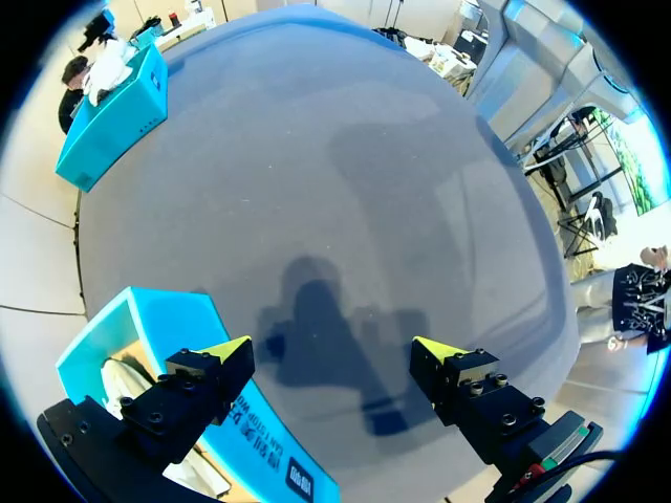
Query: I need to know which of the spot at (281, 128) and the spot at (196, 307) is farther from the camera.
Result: The spot at (281, 128).
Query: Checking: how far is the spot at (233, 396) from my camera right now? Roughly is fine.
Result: 3 inches.
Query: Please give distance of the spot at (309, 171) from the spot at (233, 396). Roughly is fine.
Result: 11 inches.
